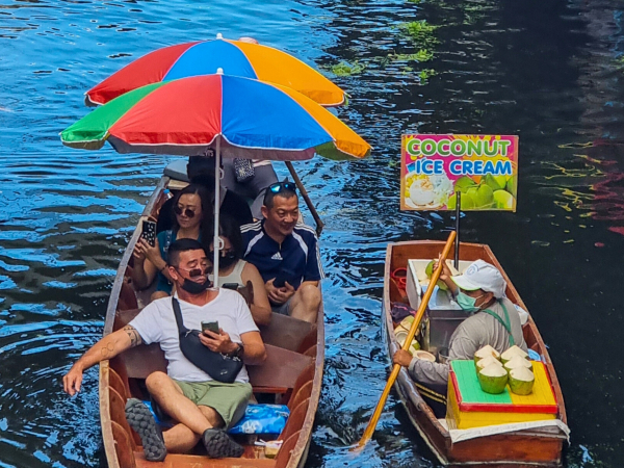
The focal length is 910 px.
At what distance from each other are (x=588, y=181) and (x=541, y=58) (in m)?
8.00

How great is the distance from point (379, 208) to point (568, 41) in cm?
1213

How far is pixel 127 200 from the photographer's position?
12.5 meters

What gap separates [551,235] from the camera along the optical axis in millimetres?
11807

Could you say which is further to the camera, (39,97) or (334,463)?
(39,97)

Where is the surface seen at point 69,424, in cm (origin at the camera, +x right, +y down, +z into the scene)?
(-207, 162, 771)

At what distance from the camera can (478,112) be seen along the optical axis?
55.3 feet

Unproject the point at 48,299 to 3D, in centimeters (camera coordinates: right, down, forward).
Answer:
(-285, 70, 980)

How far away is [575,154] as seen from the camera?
14744 millimetres

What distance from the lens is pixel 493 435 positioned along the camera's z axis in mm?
6613

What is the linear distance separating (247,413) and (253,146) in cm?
197

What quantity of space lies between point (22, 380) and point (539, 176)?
8502 mm

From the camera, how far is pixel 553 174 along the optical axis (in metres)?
13.9

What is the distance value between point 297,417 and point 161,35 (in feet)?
55.3

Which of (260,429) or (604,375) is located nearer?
(260,429)

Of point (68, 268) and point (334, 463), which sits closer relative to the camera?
point (334, 463)

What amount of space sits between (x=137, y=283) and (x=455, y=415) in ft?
10.3

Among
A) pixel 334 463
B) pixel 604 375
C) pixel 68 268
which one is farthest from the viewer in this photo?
pixel 68 268

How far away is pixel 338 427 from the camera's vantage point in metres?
7.90

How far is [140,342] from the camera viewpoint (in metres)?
6.77

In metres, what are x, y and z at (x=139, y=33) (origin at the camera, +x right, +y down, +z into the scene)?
(-4.15, -4.83, 21.87)

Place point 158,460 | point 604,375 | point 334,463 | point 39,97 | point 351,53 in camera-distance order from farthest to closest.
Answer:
point 351,53
point 39,97
point 604,375
point 334,463
point 158,460

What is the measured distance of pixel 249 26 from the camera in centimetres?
2319
